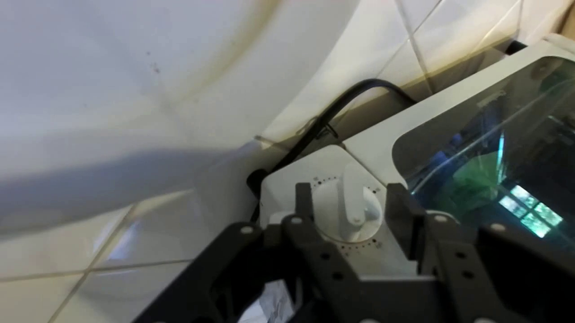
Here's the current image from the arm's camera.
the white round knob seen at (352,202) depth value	162mm
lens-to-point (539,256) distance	102mm
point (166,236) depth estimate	205mm
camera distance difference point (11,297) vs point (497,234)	46mm
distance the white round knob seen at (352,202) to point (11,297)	172mm
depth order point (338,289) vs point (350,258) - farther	point (350,258)
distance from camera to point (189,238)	223mm
